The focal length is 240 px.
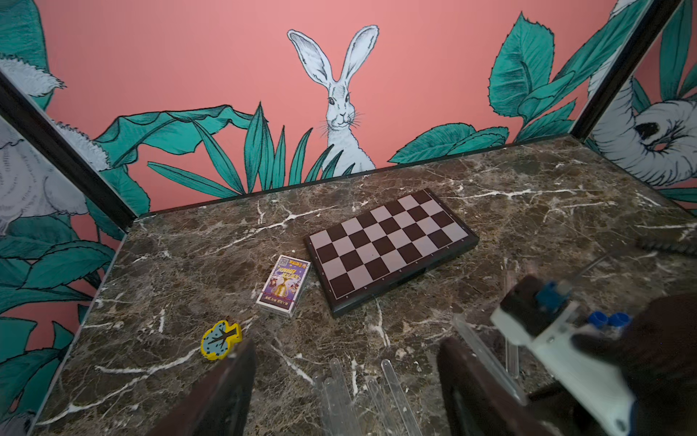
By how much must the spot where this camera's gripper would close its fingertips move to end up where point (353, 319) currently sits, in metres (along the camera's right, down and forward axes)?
(0.016, 0.106, 0.283)

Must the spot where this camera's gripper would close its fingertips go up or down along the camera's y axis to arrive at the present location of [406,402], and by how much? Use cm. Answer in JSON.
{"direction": "down", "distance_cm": 17.4}

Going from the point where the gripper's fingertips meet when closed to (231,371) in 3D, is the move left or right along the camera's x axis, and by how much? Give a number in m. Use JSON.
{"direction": "left", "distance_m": 0.035}

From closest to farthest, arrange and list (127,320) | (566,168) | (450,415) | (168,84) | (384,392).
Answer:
(450,415) < (384,392) < (127,320) < (168,84) < (566,168)

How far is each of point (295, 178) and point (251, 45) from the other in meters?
0.27

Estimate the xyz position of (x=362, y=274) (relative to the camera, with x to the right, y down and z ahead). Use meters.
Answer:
(0.032, 0.095, 0.395)

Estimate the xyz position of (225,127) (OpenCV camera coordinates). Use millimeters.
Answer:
(-239, -160, 502)

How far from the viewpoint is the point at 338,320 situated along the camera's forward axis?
0.38 meters

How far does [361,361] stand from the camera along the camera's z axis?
339 millimetres

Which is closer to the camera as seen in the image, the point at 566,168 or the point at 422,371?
the point at 422,371

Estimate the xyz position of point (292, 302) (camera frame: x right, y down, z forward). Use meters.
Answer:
(-0.078, 0.133, 0.383)

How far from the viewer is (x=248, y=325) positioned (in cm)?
38.2

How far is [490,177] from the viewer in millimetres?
570

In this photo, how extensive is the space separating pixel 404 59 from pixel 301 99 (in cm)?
22.2

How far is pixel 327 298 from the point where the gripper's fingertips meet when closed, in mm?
290

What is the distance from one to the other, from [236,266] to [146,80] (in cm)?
34.1

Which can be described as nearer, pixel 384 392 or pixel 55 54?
pixel 384 392

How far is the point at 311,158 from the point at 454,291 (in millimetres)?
403

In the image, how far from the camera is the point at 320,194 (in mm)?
570

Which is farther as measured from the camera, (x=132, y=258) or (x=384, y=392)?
(x=132, y=258)

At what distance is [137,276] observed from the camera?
0.45 m

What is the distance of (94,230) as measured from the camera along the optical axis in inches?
19.86

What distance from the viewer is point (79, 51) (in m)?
0.38

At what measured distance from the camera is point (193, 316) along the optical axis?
0.40m

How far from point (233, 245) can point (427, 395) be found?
401 mm

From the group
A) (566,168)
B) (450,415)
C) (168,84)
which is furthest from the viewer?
(566,168)

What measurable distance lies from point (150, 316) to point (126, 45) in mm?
410
